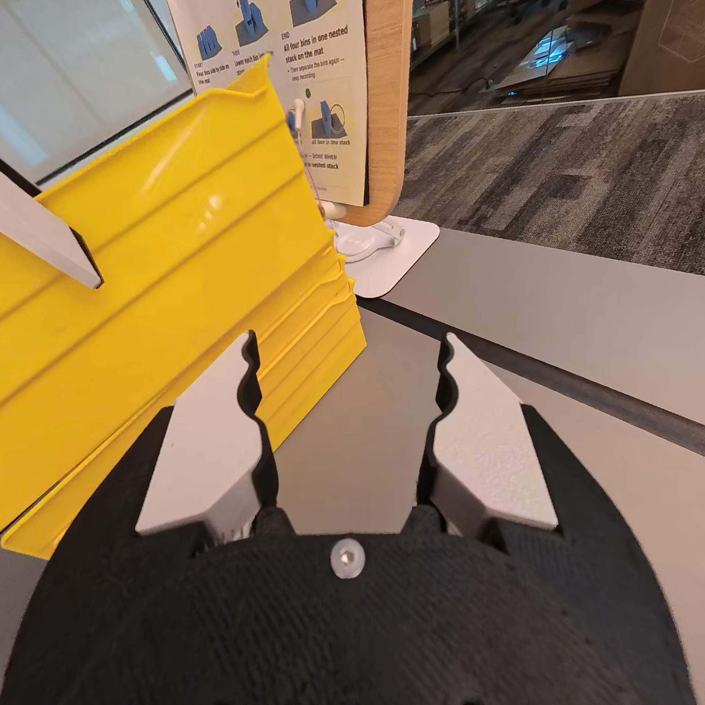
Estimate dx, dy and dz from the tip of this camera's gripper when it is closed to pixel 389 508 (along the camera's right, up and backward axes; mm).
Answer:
(32, -145, -97)

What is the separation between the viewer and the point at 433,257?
0.412 m

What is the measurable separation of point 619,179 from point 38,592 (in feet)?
6.728

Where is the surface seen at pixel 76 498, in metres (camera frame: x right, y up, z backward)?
(-0.168, -0.089, -0.181)

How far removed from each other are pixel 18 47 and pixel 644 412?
3322mm

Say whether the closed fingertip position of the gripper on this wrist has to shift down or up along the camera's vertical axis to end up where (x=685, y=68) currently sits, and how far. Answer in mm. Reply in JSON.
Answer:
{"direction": "up", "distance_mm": 1459}

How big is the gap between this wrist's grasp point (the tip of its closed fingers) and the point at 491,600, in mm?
122

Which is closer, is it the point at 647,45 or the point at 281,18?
the point at 281,18

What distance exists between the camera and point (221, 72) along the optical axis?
1.058 ft

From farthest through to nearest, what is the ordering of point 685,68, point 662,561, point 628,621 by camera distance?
1. point 685,68
2. point 662,561
3. point 628,621

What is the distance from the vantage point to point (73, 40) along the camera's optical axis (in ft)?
6.280

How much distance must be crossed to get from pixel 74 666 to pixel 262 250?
0.189 meters

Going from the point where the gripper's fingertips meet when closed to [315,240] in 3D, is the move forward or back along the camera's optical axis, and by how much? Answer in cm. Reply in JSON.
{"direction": "forward", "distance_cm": 6.7}

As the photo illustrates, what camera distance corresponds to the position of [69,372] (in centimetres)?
14.7

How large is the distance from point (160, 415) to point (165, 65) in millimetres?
3387

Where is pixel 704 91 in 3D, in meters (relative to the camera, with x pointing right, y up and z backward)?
(1.853, 1.374, -1.556)

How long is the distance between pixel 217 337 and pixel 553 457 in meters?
0.191

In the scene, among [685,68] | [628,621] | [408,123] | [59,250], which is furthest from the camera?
[408,123]

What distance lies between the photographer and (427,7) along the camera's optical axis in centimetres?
302.9

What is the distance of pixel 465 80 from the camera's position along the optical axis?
2.740 m

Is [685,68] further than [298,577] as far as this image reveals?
Yes

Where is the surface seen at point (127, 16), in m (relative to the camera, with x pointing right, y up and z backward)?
(-1.544, 2.309, -2.034)

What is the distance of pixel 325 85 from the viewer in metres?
0.242

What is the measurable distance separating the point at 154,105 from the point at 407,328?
123.88 inches

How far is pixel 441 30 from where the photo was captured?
3086mm

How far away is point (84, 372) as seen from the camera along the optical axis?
152 millimetres

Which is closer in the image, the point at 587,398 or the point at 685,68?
the point at 587,398
